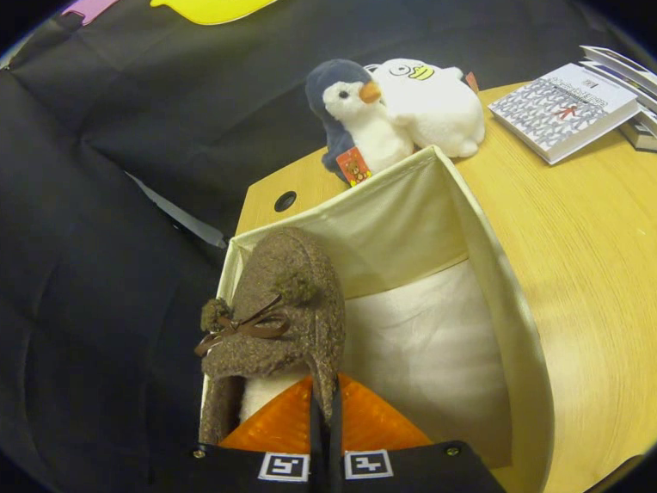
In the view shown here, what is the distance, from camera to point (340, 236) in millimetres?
223

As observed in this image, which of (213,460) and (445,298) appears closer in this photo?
(213,460)

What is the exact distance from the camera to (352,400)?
10.7cm

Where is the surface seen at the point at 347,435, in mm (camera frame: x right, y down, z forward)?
(7, 78, 80)

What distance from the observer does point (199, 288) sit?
30.52 inches

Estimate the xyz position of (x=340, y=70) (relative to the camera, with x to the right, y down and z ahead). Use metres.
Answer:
(0.015, -0.247, 0.279)

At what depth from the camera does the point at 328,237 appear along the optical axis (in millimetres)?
223

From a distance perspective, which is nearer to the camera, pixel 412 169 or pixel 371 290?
pixel 412 169

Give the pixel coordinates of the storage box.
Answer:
[497, 292]

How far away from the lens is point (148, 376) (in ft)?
1.78

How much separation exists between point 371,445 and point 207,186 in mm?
876

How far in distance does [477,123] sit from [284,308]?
0.38m

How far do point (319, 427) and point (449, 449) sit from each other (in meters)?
0.05

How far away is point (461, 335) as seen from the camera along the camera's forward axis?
0.762 ft

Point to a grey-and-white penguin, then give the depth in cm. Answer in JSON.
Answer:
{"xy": [355, 124], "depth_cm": 32.6}

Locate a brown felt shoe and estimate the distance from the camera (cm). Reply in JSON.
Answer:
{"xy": [277, 317], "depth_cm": 14.0}

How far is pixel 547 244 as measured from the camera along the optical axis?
247mm

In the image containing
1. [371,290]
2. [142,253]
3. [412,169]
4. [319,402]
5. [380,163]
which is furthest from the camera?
[142,253]

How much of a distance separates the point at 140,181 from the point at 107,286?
0.41 m

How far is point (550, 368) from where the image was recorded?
0.606 feet
